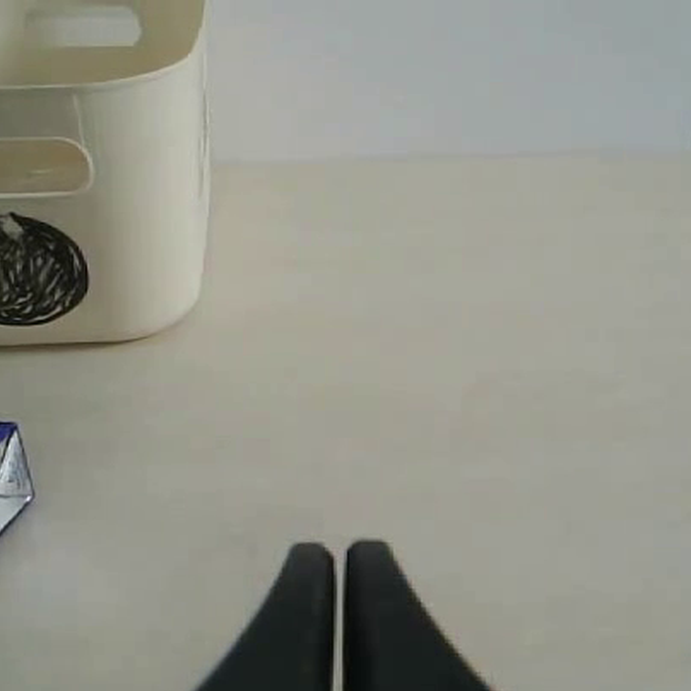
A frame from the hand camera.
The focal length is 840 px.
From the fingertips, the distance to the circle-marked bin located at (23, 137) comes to 33 centimeters.
